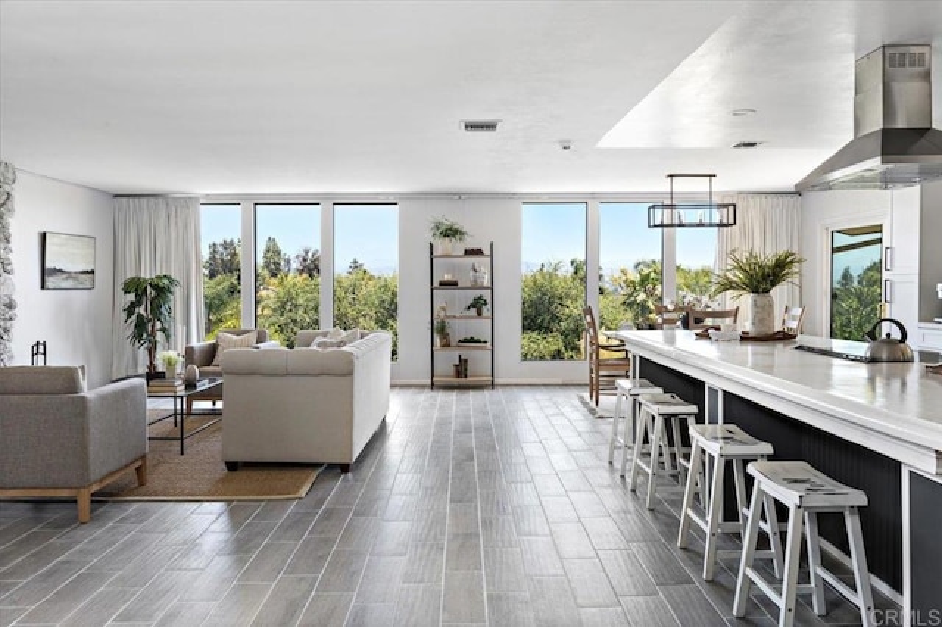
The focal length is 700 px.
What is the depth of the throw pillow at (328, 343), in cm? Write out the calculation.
Edges: (311, 344), (346, 344)
True size ≈ 30.8 cm
Apparent size = 346 − 311 = 35 px
Depth = focal length × true size / apparent size = 700 × 30.8 / 35 = 616.0 cm
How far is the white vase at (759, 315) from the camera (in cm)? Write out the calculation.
Edges: (760, 293), (760, 336)
True size ≈ 27.4 cm
Apparent size = 336 − 293 = 43 px
Depth = focal length × true size / apparent size = 700 × 27.4 / 43 = 446.0 cm
